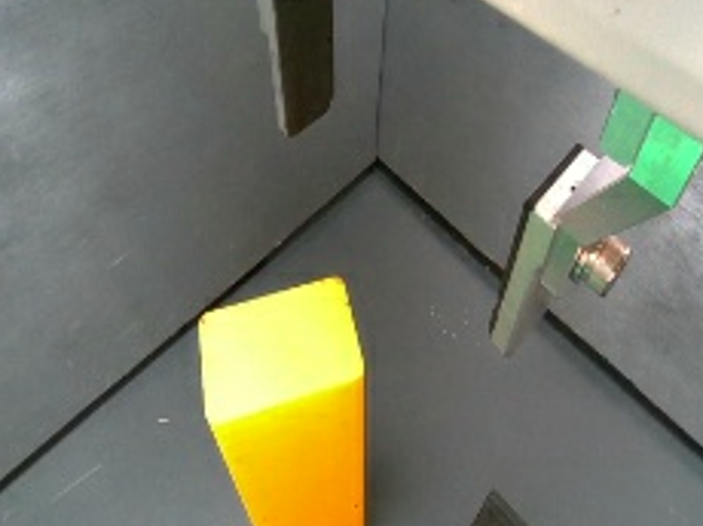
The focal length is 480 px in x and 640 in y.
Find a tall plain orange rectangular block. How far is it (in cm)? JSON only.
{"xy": [285, 371], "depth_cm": 15.0}
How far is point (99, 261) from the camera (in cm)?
30.0
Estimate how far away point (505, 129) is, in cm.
32.1
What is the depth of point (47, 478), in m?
0.287
